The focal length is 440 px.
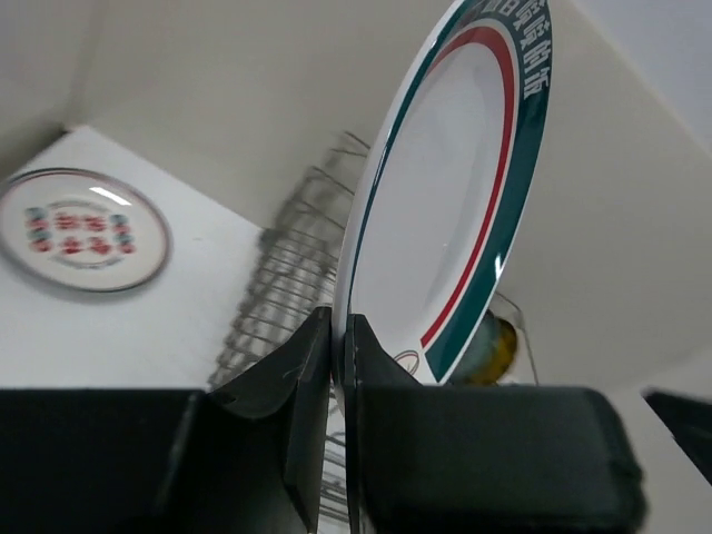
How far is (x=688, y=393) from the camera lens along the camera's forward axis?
0.87 metres

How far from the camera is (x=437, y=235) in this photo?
222 millimetres

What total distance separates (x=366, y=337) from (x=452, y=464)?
85 millimetres

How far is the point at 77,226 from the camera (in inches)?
21.72

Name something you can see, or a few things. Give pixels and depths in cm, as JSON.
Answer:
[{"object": "counter", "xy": [168, 323], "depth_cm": 55.6}, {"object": "dish rack", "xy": [284, 295], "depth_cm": 68.6}, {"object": "red-marked plate", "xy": [78, 230], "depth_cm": 54.9}, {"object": "teal-rimmed plate", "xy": [446, 224], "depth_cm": 22.6}]

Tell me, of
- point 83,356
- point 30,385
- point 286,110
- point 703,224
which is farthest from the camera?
point 703,224

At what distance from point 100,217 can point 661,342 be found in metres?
1.04

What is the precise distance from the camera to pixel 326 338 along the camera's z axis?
118 mm

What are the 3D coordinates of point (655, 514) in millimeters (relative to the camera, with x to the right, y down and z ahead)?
(565, 459, 814)

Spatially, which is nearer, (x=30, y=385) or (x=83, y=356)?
(x=30, y=385)

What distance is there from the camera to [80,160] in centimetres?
61.8

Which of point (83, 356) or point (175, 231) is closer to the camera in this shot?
point (83, 356)

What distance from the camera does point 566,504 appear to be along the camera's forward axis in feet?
0.09

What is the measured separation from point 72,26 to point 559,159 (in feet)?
2.22

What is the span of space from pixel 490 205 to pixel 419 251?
65mm

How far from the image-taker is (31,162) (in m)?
0.57

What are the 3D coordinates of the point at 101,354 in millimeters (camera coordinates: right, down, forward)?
(-284, 93, 483)

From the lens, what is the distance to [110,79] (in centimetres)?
62.1
